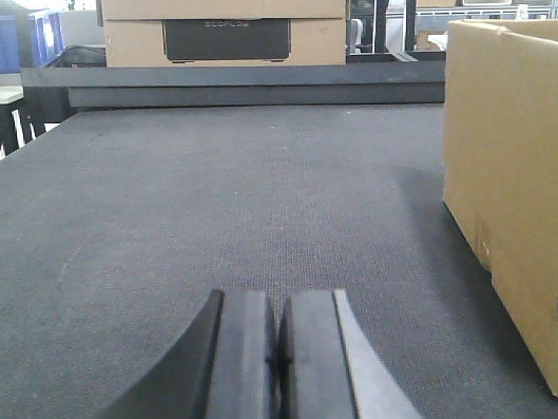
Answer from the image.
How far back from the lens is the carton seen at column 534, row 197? Approximately 0.319 meters.
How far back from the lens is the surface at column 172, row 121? Approximately 0.937 meters.
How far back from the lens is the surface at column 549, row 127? Approximately 0.291 meters.
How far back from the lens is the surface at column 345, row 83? Approximately 1.032 meters.
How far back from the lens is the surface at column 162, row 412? Approximately 0.072 meters.
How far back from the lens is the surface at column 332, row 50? Approximately 1.032 meters.
